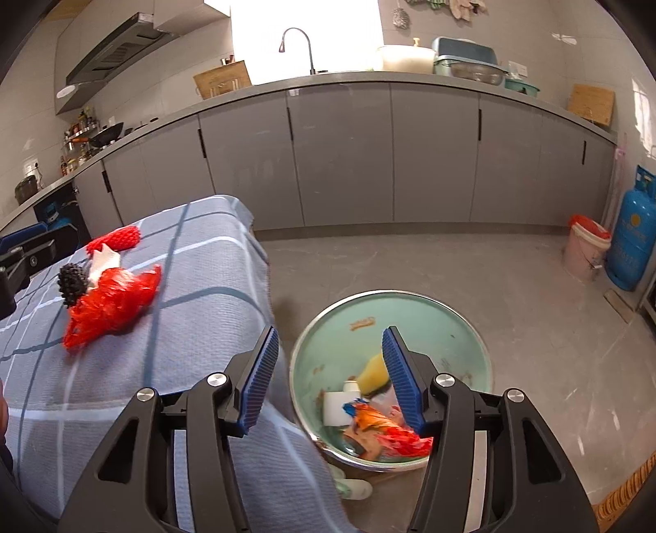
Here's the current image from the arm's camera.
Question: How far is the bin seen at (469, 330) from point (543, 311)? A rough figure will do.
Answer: around 792mm

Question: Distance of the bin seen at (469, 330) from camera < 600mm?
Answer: yes

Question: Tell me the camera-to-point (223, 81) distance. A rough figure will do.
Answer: around 1117mm

